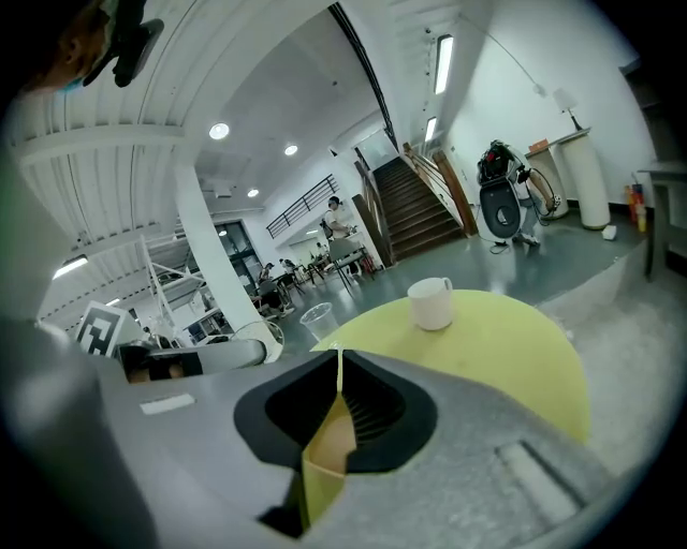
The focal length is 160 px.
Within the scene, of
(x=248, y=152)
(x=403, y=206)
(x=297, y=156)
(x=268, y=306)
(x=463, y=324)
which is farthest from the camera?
(x=297, y=156)

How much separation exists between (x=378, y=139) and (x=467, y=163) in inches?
165.22

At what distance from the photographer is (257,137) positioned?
4.18 meters

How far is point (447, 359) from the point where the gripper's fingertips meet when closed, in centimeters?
24.3

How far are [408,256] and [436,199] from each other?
4.529ft

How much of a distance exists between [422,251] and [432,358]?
2.51 metres

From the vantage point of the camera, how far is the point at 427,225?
2523 millimetres

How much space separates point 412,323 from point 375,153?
7.61m

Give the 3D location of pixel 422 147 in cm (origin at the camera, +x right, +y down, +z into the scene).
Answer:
(242.7, -363.6, 376.3)

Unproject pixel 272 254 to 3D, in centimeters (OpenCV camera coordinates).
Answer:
(-322.9, -78.3, 738.6)

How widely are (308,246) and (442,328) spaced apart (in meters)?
7.14

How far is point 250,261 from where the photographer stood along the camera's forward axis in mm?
7215

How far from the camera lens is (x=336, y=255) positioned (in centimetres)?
226.2

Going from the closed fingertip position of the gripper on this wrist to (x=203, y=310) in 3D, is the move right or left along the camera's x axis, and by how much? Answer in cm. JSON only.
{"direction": "left", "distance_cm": 502.4}

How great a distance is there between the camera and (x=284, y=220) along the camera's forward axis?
7224mm

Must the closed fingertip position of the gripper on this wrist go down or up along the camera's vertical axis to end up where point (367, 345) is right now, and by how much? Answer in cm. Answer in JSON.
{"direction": "down", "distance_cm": 13.2}

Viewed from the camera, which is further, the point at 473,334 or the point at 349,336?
the point at 349,336

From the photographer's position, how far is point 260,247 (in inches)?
282.86

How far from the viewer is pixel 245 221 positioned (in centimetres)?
695.6

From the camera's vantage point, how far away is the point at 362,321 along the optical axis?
505mm

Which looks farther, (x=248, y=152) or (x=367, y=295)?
(x=248, y=152)

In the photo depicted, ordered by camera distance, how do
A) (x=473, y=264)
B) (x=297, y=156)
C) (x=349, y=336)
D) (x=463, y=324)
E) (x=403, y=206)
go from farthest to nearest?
(x=297, y=156), (x=403, y=206), (x=473, y=264), (x=349, y=336), (x=463, y=324)

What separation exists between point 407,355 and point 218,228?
8.85 m

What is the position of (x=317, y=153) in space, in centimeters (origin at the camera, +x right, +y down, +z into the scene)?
(-99.1, -518.6, 620.7)

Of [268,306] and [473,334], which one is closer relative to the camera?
[473,334]

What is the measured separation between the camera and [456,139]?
2748mm

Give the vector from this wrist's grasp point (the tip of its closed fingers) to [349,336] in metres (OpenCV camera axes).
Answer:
(0.036, 0.140, 0.351)
